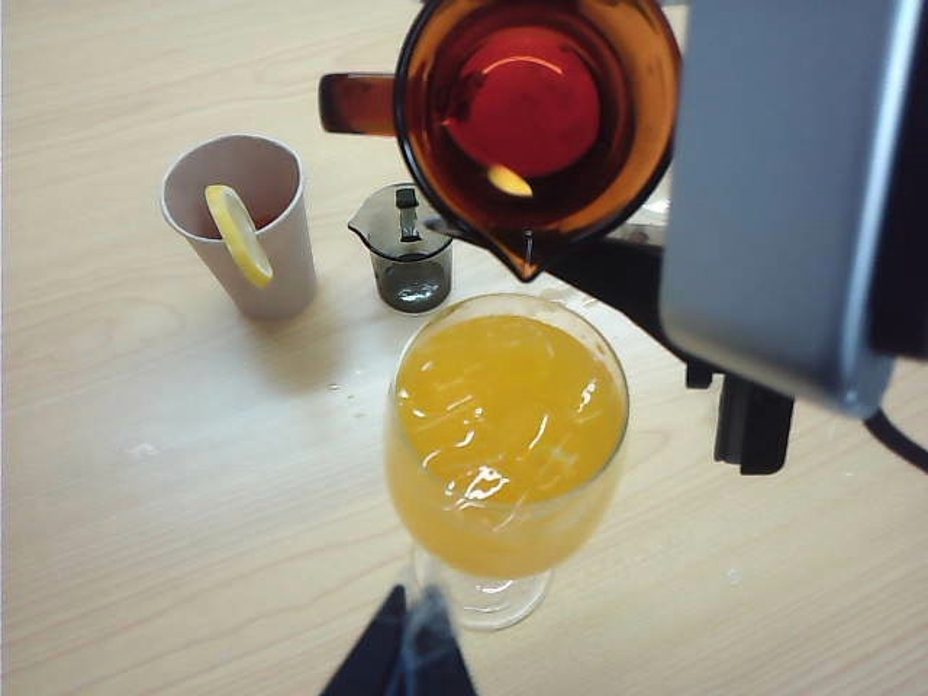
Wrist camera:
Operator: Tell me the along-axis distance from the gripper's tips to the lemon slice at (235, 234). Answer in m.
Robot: Something like 0.227 m.
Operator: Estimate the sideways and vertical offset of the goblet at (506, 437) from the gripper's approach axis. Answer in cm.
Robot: Go 1.6 cm right and 2.2 cm down.
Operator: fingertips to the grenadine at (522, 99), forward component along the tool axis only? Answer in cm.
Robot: 10.0 cm in the pointing direction.
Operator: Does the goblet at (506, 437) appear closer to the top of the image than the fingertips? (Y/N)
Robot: Y.
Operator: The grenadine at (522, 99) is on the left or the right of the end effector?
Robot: Right for the grenadine at (522, 99).
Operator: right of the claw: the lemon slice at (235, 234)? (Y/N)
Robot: N
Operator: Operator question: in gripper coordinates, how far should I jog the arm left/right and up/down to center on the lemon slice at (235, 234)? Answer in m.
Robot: Move 0.104 m left and 0.022 m down.
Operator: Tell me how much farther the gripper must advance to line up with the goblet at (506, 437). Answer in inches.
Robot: Roughly 2.8 in.
